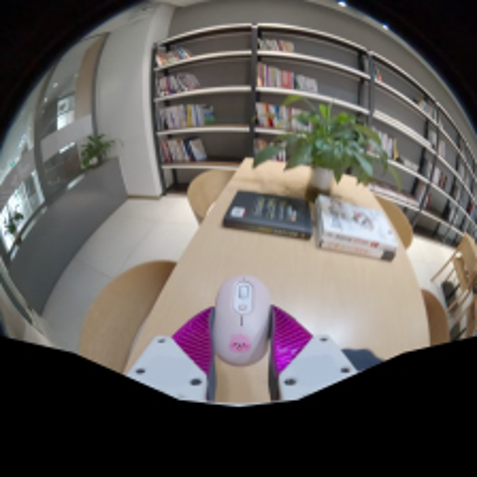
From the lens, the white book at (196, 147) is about 190.9 cm away.
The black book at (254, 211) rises 3.2 cm from the table.
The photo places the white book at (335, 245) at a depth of 45.5 cm.
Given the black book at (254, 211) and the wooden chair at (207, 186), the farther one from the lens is the wooden chair.
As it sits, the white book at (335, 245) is 2.6 cm tall.
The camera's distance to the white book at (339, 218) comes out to 48.8 cm.
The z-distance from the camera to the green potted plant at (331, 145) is 44.4 cm.
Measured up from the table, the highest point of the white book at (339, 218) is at 5.4 cm.
